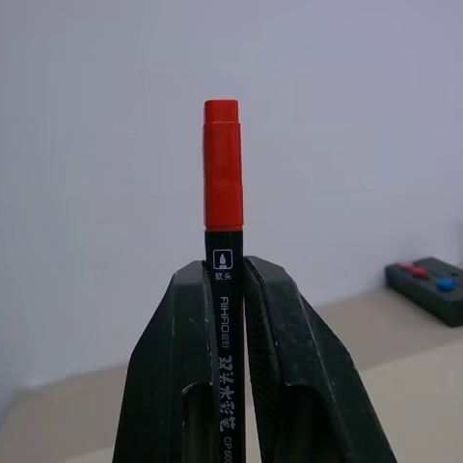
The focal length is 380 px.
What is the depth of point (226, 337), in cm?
9.6
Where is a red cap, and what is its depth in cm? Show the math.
Position in the image: (222, 127)
Edges: (221, 100), (224, 230)
Apparent size = √((224 - 221)² + (230 - 100)²) = 130 px
Actual size ≈ 3.4 cm
Distance = focal length · actual size / apparent size = 380 · 3.4 / 130 = 9.9 cm
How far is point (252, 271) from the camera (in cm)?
9.2
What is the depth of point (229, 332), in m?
0.096
